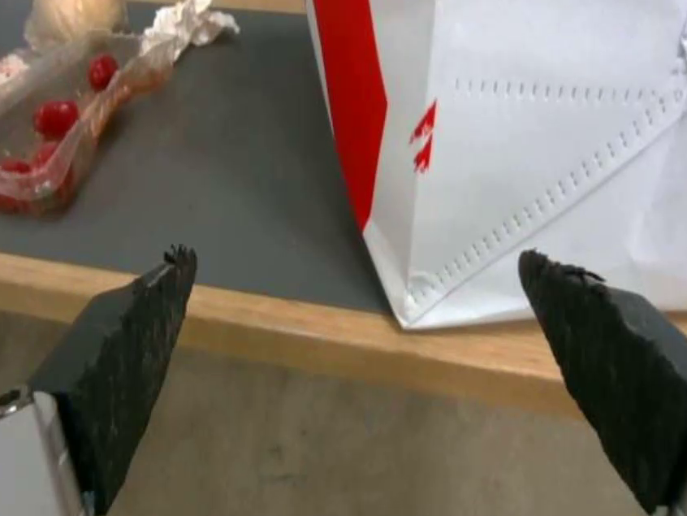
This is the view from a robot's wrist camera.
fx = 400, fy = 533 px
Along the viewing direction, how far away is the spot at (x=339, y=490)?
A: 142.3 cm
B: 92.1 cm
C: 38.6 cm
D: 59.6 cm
B

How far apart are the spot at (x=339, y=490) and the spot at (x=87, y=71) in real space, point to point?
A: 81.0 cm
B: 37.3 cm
A

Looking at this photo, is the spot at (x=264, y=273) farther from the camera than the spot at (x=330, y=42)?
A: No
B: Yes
B

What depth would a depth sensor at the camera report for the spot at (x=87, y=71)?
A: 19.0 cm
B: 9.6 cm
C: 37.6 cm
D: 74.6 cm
C

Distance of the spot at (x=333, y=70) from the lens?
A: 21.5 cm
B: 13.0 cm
A

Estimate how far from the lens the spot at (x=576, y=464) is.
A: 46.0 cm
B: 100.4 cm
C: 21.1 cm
B

